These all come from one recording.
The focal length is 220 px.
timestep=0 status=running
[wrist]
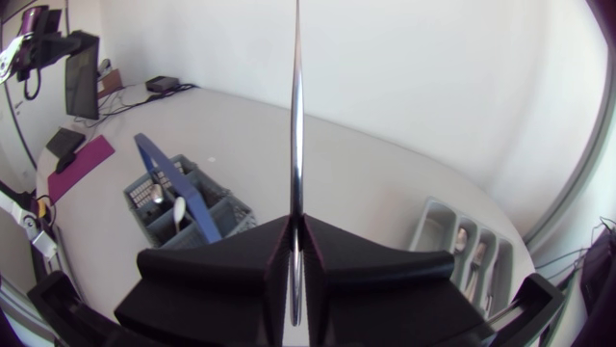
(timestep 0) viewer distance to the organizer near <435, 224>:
42.6 cm
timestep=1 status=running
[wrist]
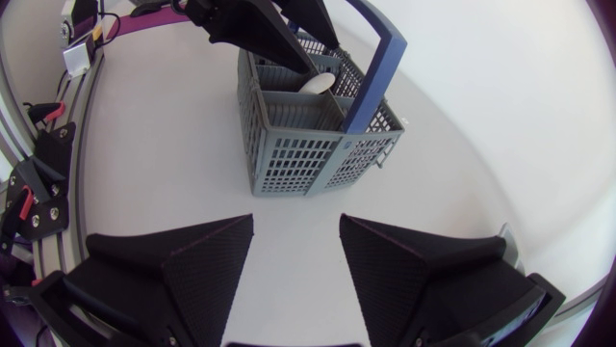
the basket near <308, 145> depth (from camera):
19.3 cm
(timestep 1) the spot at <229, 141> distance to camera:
29.0 cm
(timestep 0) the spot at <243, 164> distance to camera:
56.9 cm
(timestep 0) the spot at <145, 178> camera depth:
34.6 cm
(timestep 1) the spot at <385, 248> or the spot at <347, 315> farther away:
The spot at <347, 315>
